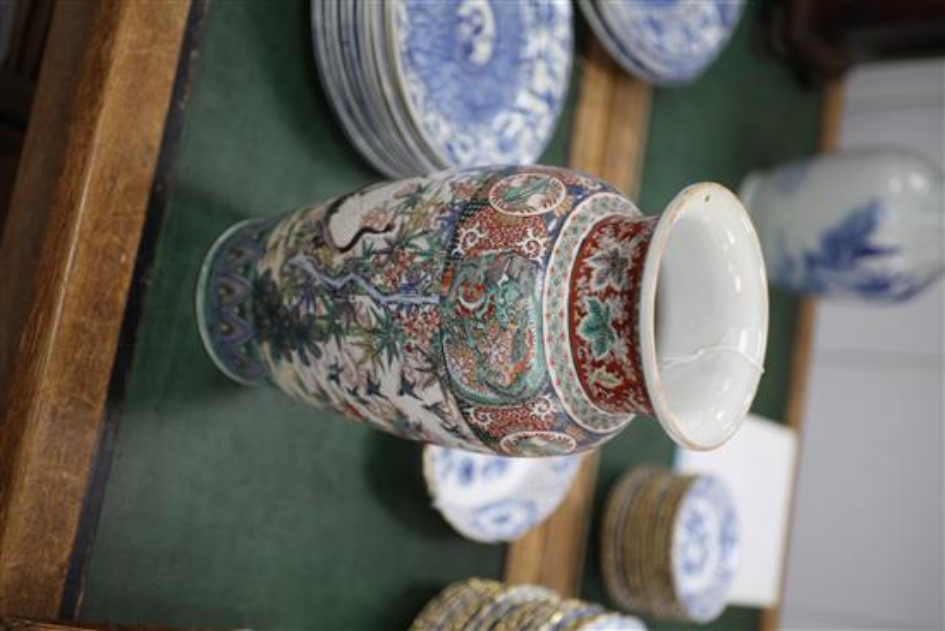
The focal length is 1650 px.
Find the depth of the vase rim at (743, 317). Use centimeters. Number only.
103.0
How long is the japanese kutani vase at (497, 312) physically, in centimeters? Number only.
34.5
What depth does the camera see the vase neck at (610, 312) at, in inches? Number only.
37.9
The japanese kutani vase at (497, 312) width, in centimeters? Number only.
17.3
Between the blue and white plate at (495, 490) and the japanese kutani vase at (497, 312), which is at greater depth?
blue and white plate
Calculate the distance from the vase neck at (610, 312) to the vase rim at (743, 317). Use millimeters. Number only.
111
